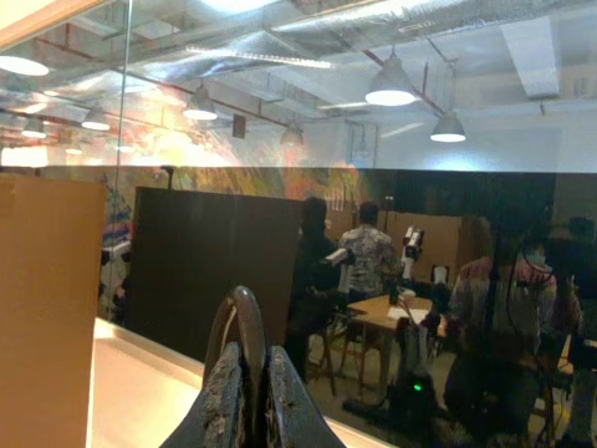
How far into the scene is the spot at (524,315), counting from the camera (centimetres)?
About 67.5 centimetres
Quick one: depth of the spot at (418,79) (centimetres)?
About 76.5 centimetres
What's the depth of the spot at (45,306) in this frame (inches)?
About 36.3 inches
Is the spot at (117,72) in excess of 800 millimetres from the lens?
Yes
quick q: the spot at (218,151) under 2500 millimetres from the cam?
Yes
